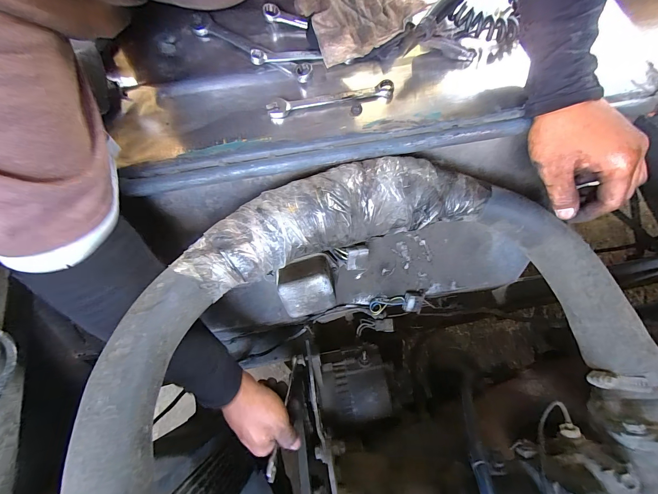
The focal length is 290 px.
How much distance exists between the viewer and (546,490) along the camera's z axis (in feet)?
0.814

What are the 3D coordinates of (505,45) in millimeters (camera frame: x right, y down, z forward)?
(222, -255, 364)

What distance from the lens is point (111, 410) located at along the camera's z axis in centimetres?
18.9

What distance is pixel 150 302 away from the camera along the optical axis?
0.772ft

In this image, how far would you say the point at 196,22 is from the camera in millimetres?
356

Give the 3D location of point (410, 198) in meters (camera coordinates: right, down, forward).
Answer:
(0.085, -0.050, 0.301)

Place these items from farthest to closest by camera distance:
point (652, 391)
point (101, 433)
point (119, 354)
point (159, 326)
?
point (652, 391) → point (159, 326) → point (119, 354) → point (101, 433)

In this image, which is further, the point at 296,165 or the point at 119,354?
the point at 296,165

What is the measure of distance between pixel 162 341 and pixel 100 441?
0.069 m

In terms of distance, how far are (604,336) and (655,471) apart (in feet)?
0.368

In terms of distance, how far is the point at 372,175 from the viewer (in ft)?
0.972

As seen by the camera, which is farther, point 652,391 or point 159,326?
point 652,391

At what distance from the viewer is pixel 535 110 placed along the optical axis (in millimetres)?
299

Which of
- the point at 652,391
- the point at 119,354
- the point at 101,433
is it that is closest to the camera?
the point at 101,433

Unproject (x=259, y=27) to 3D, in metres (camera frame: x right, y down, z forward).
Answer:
(-0.088, -0.277, 0.364)

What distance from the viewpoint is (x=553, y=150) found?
0.929ft

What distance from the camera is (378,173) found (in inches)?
11.70

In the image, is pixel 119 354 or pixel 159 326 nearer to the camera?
pixel 119 354

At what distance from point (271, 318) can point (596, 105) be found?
453mm

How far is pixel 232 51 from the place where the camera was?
352mm

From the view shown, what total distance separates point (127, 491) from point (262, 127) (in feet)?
1.066

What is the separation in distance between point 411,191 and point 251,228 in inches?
6.54

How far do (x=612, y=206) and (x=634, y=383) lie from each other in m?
0.169
